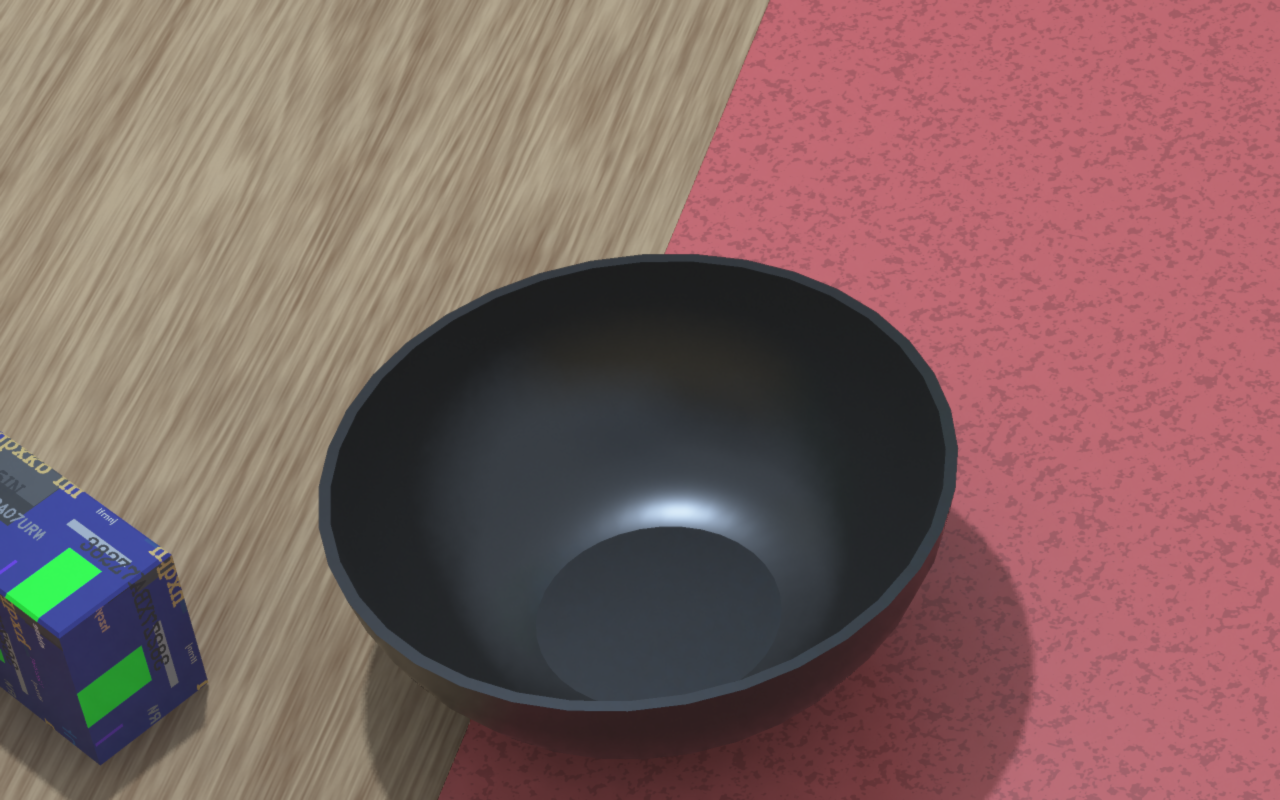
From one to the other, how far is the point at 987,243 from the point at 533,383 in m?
0.147

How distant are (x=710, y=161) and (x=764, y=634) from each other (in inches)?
7.49

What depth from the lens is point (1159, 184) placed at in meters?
1.006

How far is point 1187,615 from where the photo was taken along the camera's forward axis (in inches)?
35.01

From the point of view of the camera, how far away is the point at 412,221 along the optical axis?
102.9cm

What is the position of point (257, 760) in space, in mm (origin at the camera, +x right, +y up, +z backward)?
(-95, -89, -887)

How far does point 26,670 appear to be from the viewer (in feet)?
2.921

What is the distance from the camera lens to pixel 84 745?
2.922 feet

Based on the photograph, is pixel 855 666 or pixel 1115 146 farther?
pixel 1115 146

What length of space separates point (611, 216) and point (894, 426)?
15.7 cm

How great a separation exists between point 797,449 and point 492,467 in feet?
0.258

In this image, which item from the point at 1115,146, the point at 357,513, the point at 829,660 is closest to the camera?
the point at 829,660

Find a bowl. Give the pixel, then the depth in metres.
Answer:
(640,501), 0.930 metres

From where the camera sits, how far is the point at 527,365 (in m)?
0.927

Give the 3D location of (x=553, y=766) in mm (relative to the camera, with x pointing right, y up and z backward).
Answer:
(-21, -89, -876)

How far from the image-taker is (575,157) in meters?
1.042

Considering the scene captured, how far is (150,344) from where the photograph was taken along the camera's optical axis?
1003mm

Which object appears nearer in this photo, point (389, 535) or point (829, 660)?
point (829, 660)
